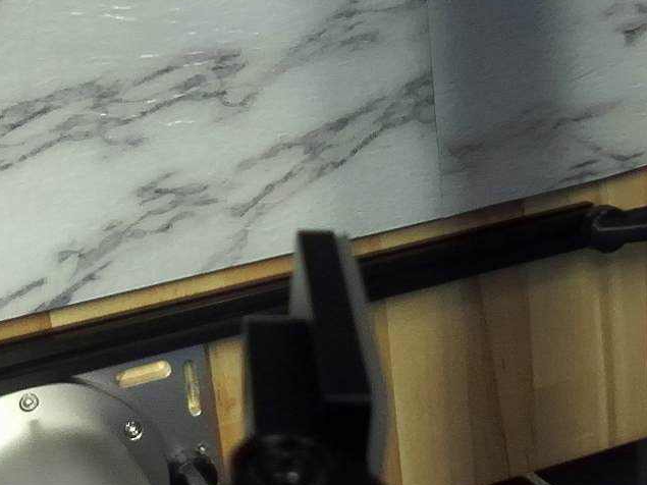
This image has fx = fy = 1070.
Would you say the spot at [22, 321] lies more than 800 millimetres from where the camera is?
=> Nope.
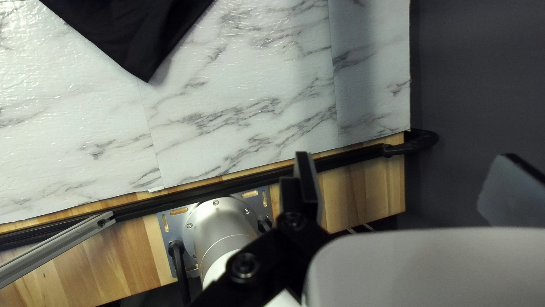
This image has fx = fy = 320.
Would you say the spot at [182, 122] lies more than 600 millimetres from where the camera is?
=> Nope.
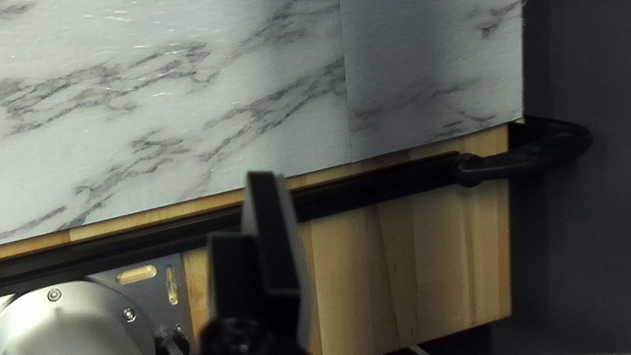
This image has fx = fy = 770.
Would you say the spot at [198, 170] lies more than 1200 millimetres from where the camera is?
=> Nope.
